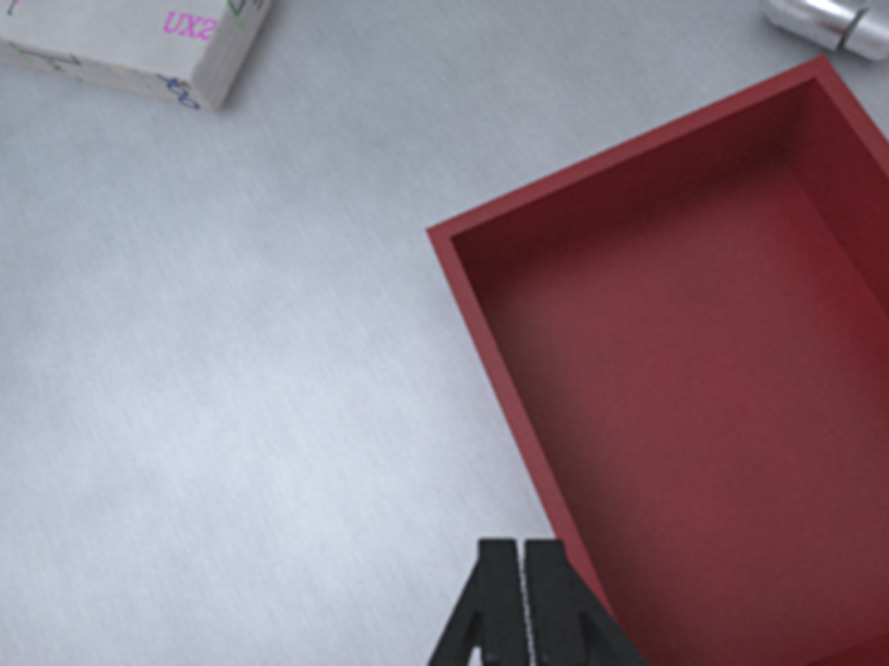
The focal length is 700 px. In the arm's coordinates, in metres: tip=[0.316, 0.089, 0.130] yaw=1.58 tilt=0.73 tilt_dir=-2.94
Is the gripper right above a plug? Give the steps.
Plug: at (839, 24)
Spot straight below the gripper: (545, 553)
Error right in the image: about 0.095 m
Error up in the image: about 0.156 m
Image right, in the arm's axes = (cos(yaw), sin(yaw)) = (cos(1.58), sin(1.58)) = (-0.009, 1.000)
Image up, in the arm's axes = (-sin(yaw), cos(yaw)) = (-1.000, -0.009)
Move = error right * image right + error up * image up = 0.095 * (-0.009, 1.000) + 0.156 * (-1.000, -0.009) = (-0.157, 0.094) m
Target = tip + move = (0.316, 0.089) + (-0.157, 0.094) = (0.159, 0.183) m
Length of the move = sqrt((-0.157)^2 + 0.094^2) = 0.183 m
Lined up (within 0.02 m)? 0.183 >= 0.02, so no
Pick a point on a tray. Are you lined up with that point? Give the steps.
Tray: at (760, 387)
Spot straight below the gripper: (545, 553)
Error right in the image: about 0.061 m
Error up in the image: about 0.045 m
Image right, in the arm's axes = (cos(yaw), sin(yaw)) = (cos(1.58), sin(1.58)) = (-0.009, 1.000)
Image up, in the arm's axes = (-sin(yaw), cos(yaw)) = (-1.000, -0.009)
Move = error right * image right + error up * image up = 0.061 * (-0.009, 1.000) + 0.045 * (-1.000, -0.009) = (-0.046, 0.061) m
Target = tip + move = (0.316, 0.089) + (-0.046, 0.061) = (0.270, 0.150) m
Length of the move = sqrt((-0.046)^2 + 0.061^2) = 0.076 m
Lined up (within 0.02 m)? 0.076 >= 0.02, so no
